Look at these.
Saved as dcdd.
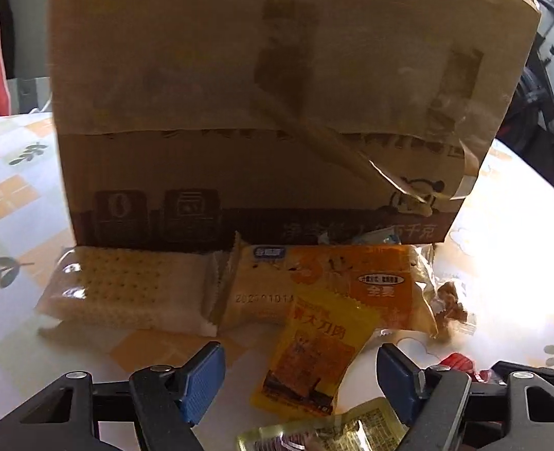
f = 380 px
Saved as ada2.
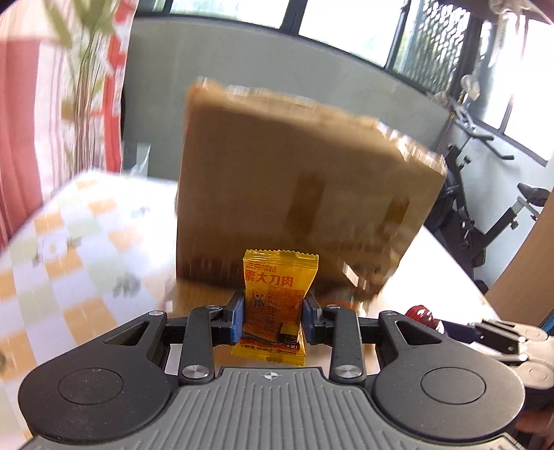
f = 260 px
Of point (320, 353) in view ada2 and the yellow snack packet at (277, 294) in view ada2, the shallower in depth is the yellow snack packet at (277, 294) in view ada2.
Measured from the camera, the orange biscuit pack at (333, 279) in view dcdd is 202 mm away.
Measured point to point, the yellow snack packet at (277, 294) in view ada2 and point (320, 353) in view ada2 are 176 mm apart.
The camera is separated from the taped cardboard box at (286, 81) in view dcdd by 191 mm.
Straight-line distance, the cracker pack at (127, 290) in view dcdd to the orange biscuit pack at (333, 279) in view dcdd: 114 mm.
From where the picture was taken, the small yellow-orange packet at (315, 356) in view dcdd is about 181 mm away.
